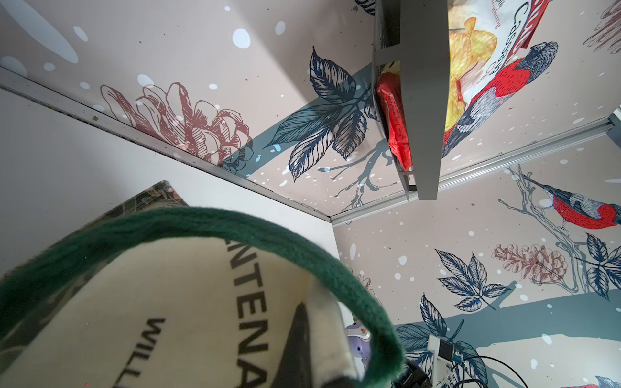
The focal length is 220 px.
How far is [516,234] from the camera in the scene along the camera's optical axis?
70.8 centimetres

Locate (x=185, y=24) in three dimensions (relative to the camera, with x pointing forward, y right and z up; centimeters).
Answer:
(25.1, -14.2, 17.8)

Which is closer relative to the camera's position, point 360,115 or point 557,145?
point 360,115

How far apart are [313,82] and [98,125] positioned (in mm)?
312

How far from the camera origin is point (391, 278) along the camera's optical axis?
859mm

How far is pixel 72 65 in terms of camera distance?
25.5 cm

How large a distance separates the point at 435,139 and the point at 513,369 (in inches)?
31.59

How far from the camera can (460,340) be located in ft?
2.330

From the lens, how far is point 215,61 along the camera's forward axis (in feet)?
0.965

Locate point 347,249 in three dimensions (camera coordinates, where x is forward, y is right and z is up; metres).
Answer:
(0.976, 0.171, -0.253)

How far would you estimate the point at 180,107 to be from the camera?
1.114 ft

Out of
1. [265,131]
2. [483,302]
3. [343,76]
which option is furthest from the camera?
[483,302]

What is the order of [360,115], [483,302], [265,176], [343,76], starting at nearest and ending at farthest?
1. [343,76]
2. [360,115]
3. [265,176]
4. [483,302]

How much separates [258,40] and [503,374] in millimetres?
1014

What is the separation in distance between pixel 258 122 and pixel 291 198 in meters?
0.358

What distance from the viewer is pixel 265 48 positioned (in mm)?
296

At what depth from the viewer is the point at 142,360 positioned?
0.088 metres

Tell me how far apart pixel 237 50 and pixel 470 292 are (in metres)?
0.919

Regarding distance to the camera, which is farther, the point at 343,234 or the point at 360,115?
the point at 343,234

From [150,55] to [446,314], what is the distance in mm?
988

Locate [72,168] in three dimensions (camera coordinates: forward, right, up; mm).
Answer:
(246, -267, 22)

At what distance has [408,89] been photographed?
185 millimetres

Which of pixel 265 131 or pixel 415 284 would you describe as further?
pixel 415 284
